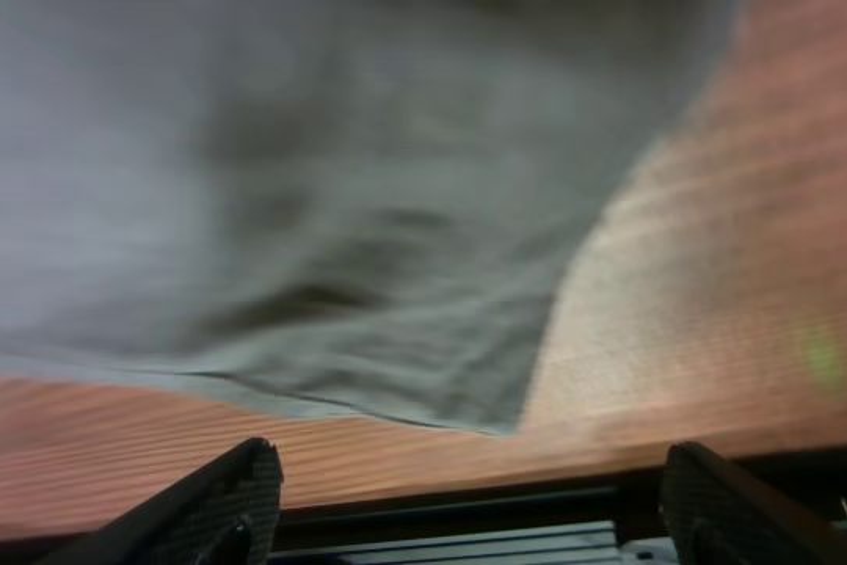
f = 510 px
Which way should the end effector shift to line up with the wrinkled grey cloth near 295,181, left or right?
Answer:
left
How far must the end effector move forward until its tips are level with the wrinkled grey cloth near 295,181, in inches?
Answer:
1.5 in
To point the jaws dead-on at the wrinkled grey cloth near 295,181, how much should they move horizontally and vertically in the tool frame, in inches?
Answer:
left by 1.5 in; up by 1.7 in
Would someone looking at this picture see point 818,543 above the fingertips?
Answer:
no
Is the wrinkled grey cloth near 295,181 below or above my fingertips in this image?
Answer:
above
